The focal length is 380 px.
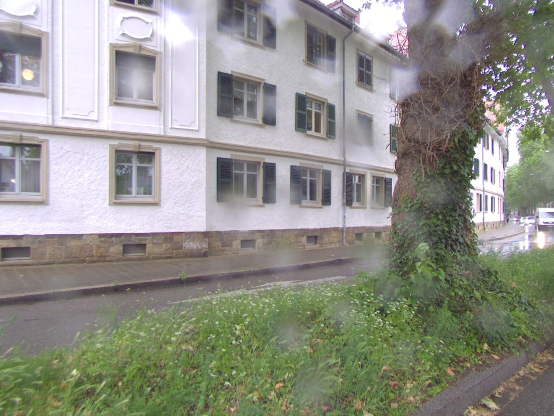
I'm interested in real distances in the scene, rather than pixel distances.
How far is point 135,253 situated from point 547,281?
10.6 m

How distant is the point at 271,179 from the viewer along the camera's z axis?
1474 centimetres

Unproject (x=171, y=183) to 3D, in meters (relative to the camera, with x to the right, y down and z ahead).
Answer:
(-3.44, -0.78, 12.40)

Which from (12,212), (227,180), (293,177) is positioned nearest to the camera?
(12,212)

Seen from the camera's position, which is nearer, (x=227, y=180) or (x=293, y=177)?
(x=227, y=180)

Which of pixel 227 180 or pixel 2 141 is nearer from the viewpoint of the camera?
pixel 2 141

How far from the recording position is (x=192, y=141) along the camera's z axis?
12585 millimetres

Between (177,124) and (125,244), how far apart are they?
4059 mm

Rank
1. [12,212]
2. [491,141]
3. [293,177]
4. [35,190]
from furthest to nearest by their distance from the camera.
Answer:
[491,141] > [293,177] > [35,190] > [12,212]

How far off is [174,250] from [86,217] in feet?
9.08

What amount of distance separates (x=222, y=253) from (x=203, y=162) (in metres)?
3.11

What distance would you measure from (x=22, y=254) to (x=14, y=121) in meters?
3.57

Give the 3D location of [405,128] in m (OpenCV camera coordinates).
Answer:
(1.68, -0.99, 4.97)

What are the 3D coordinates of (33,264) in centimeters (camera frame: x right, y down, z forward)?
(-688, 154, 1068)

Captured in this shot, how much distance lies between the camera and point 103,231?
11.5 m

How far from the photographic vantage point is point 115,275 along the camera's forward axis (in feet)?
29.8

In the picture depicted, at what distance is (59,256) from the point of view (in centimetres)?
1094

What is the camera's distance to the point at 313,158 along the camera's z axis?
16.2 metres

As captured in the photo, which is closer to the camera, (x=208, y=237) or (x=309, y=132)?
(x=208, y=237)

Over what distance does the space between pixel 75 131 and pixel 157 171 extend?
2543 mm

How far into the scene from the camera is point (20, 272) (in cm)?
957

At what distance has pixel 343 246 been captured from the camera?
55.3 ft

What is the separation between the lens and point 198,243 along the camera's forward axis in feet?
41.4
